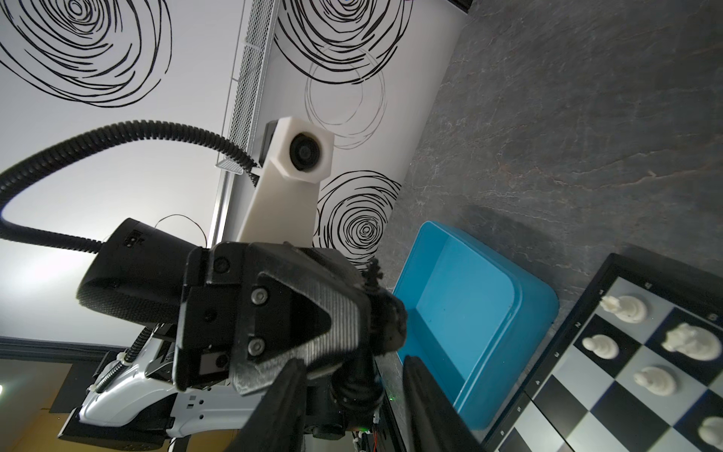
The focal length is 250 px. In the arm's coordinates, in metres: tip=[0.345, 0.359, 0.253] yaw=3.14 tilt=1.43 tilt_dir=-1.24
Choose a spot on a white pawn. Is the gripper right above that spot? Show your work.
White pawn: at (601, 344)
Going straight down, the gripper lands at: (350, 369)
Error right in the image ≈ -0.010 m (measured in the arm's xy plane; from this camera angle, the point appears right of the landing spot)
Error up in the image ≈ 0.038 m
Image right, in the arm's axes = (cos(yaw), sin(yaw)) = (cos(3.14), sin(3.14)) = (-1.000, 0.002)
Image up, in the arm's axes = (-sin(yaw), cos(yaw)) = (-0.002, -1.000)
Move = error right · image right + error up · image up = -0.010 · (-1.000, 0.002) + 0.038 · (-0.002, -1.000) = (0.010, -0.038) m
New position = tip + move = (0.345, 0.359) + (0.010, -0.038) = (0.355, 0.321) m
Distance to move = √(0.010² + (-0.038)²) = 0.039 m
Lined up (within 0.02 m)? 0.039 ≥ 0.02, so no
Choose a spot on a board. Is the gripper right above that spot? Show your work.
Board: at (581, 407)
Going straight down, the gripper lands at: (350, 369)
Error right in the image ≈ -0.052 m (measured in the arm's xy plane; from this camera angle, the point appears right of the landing spot)
Error up in the image ≈ 0.008 m (measured in the arm's xy plane; from this camera angle, the point appears below the landing spot)
Image right, in the arm's axes = (cos(yaw), sin(yaw)) = (cos(3.14), sin(3.14)) = (-1.000, 0.002)
Image up, in the arm's axes = (-sin(yaw), cos(yaw)) = (-0.002, -1.000)
Move = error right · image right + error up · image up = -0.052 · (-1.000, 0.002) + 0.008 · (-0.002, -1.000) = (0.052, -0.008) m
New position = tip + move = (0.345, 0.359) + (0.052, -0.008) = (0.397, 0.351) m
Distance to move = √(0.052² + (-0.008)²) = 0.053 m
Lined up (within 0.02 m)? 0.053 ≥ 0.02, so no
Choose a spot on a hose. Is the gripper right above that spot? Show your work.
Hose: at (131, 353)
Going straight down, the gripper lands at: (350, 369)
Error right in the image ≈ -0.277 m
Error up in the image ≈ 0.068 m
Image right, in the arm's axes = (cos(yaw), sin(yaw)) = (cos(3.14), sin(3.14)) = (-1.000, 0.002)
Image up, in the arm's axes = (-sin(yaw), cos(yaw)) = (-0.002, -1.000)
Move = error right · image right + error up · image up = -0.277 · (-1.000, 0.002) + 0.068 · (-0.002, -1.000) = (0.277, -0.069) m
New position = tip + move = (0.345, 0.359) + (0.277, -0.069) = (0.622, 0.290) m
Distance to move = √(0.277² + (-0.069)²) = 0.285 m
Lined up (within 0.02 m)? 0.285 ≥ 0.02, so no
